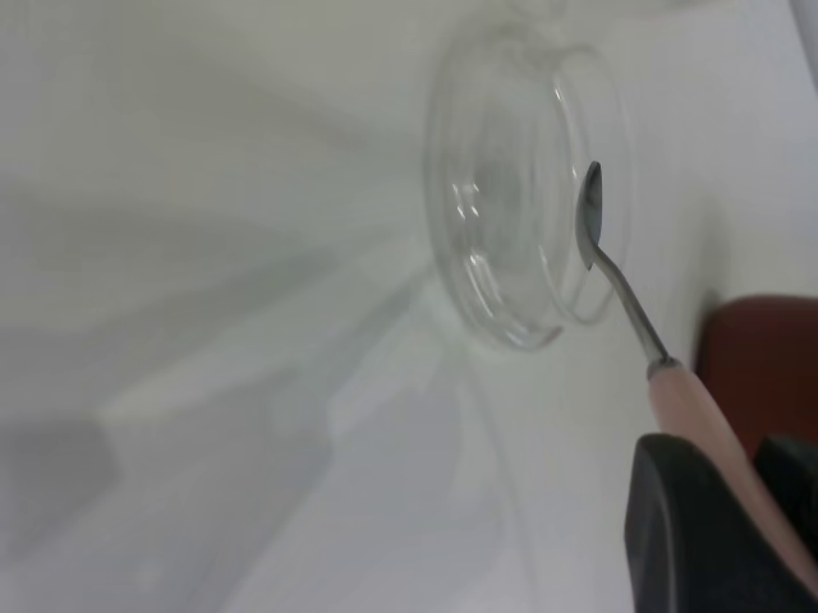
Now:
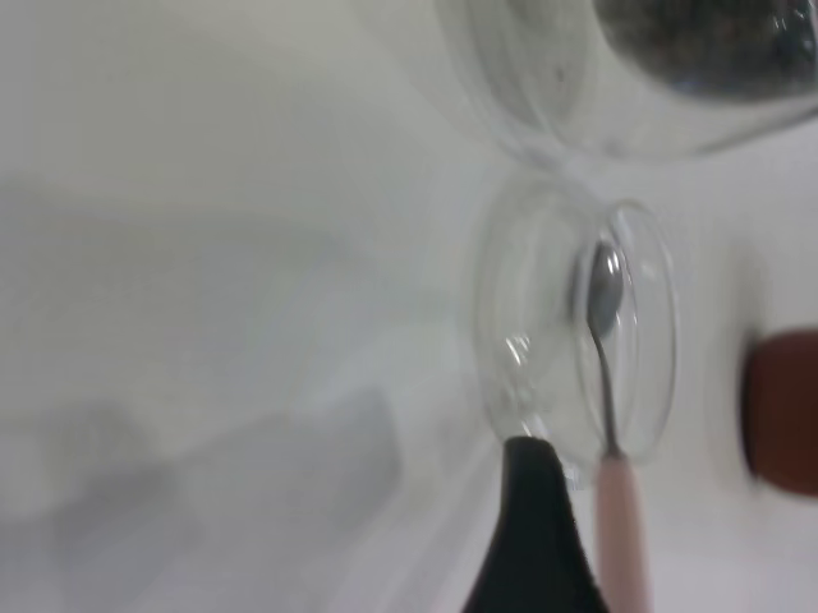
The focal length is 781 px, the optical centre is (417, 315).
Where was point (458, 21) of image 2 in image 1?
out of view
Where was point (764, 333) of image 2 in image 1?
[725, 298]
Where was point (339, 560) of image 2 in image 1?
[284, 283]
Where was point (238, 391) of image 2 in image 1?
[202, 63]
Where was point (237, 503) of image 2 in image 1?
[188, 172]
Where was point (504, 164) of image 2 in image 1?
out of view
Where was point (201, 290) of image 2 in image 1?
out of view
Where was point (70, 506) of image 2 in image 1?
[22, 82]
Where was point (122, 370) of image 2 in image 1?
out of view
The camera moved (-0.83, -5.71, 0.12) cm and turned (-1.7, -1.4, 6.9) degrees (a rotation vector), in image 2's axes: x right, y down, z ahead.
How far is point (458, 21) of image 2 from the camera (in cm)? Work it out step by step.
Same point in image 1: out of view, so can't triangulate
Estimated depth ≈ 19.8 cm
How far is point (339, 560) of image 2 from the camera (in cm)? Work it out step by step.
Same point in image 1: (284, 283)
Lens distortion: small
With the camera's turn undone = (284, 283) rotated by (1.7, 1.4, -6.9) degrees = (299, 275)
Disparity in y = 275 - 560 = -285 px
Pixels from centre = 275 - 315 = -40 px
Depth = (focal length · move down - pixels from centre · move ahead) / disparity = (781 · (-5.71) - (-40) · 0.12) / (-285) = (-4459.51 - (-4.8)) / (-285) = -4454.71 / (-285) = 15.6 cm
